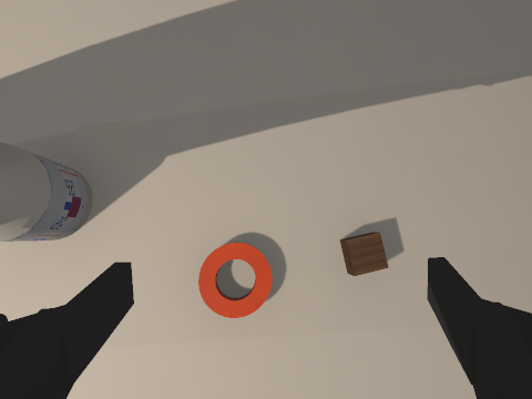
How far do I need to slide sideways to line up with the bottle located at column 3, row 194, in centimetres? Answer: Centering the tool tip on the bottle located at column 3, row 194 calls for a sideways translation of 16.9 cm to the left.
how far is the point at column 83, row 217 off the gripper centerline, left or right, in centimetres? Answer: The lateral shift required before the jaws line up with the point at column 83, row 217 is 17.3 cm to the left.
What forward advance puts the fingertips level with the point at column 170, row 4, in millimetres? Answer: Only counting the approach direction, the point at column 170, row 4 is forward of the fingertip plane by 328 mm.
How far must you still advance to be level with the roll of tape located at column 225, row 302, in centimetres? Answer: Only counting the approach direction, the roll of tape located at column 225, row 302 is forward of the fingertip plane by 23.0 cm.
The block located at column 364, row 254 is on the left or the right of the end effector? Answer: In this image, the block located at column 364, row 254 sits on the gripper's right.
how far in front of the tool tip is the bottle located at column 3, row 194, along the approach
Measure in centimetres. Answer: The remaining forward travel before the fingers are even with the bottle located at column 3, row 194 is 14.0 cm.
